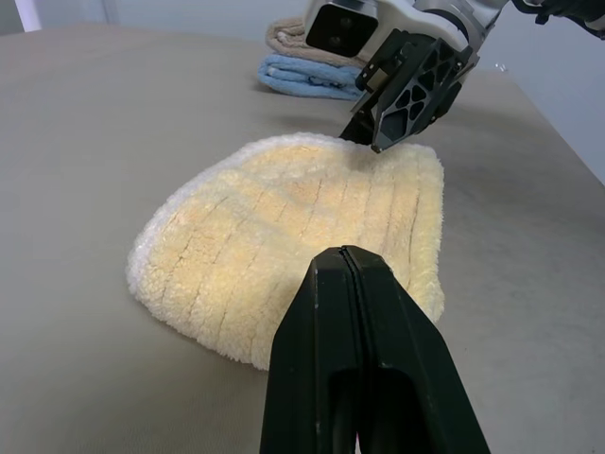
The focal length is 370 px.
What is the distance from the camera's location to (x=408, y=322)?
66 millimetres

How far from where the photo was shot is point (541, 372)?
145 mm

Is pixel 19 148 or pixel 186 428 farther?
pixel 19 148

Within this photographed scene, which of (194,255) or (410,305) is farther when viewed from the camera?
(194,255)

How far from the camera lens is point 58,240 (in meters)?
0.191

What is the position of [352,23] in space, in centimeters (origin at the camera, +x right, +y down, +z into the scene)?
(3.1, -13.1, 23.5)

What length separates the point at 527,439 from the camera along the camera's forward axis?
12.3 cm

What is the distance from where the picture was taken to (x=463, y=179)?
0.272m

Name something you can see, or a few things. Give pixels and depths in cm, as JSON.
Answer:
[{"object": "beige towel", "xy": [284, 37], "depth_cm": 38.4}]

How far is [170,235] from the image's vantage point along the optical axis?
0.474 feet

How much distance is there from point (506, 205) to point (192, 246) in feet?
0.676

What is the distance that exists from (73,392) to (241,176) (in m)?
0.116

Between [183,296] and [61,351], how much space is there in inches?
2.08

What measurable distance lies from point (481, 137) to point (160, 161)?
28.2 centimetres

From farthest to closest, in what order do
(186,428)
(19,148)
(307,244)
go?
(19,148) → (307,244) → (186,428)

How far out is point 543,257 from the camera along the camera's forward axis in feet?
0.665

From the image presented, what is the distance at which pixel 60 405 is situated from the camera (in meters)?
0.123

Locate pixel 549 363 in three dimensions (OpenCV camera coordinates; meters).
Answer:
(0.100, 0.055, 0.148)
